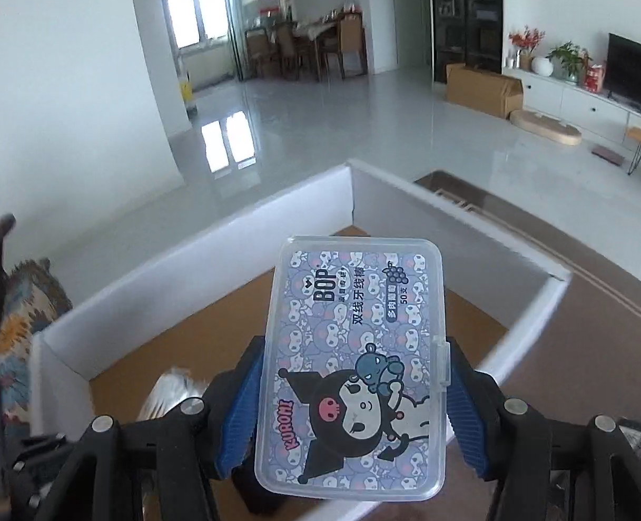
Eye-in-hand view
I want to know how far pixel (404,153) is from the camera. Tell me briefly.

Around 1.93m.

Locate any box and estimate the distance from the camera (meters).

(451,219), 0.31m

